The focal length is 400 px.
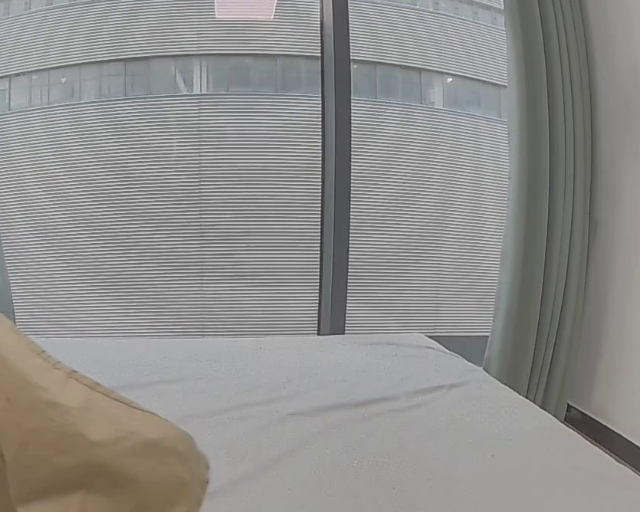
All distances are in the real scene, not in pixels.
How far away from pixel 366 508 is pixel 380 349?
829 mm

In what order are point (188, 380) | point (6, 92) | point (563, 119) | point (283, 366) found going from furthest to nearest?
1. point (563, 119)
2. point (6, 92)
3. point (283, 366)
4. point (188, 380)

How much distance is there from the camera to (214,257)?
1.529m

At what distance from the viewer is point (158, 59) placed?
1433 millimetres

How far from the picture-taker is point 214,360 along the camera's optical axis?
111.8cm

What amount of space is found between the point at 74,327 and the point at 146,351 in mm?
471

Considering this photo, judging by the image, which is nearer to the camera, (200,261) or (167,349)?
(167,349)

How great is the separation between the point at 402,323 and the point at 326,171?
67.1 centimetres

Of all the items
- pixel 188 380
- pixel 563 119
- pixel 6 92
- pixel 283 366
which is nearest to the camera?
pixel 188 380

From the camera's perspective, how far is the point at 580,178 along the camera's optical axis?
1588 mm

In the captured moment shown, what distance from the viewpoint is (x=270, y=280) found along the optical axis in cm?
159.3

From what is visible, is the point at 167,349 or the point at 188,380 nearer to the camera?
the point at 188,380

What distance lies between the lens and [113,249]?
1413 millimetres

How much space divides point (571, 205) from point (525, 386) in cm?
77.3

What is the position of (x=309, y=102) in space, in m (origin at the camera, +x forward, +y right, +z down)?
(1.607, -0.030, -0.620)

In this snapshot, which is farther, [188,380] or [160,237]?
[160,237]

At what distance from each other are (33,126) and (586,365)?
2488mm

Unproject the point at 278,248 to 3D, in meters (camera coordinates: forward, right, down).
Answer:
(1.596, -0.164, -0.031)

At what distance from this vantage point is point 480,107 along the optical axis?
65.26 inches

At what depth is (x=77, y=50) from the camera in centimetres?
133.7

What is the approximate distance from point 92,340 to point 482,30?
2.058 metres

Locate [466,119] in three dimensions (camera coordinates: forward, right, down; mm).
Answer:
(1645, 610, -568)

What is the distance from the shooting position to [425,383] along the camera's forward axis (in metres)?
1.025
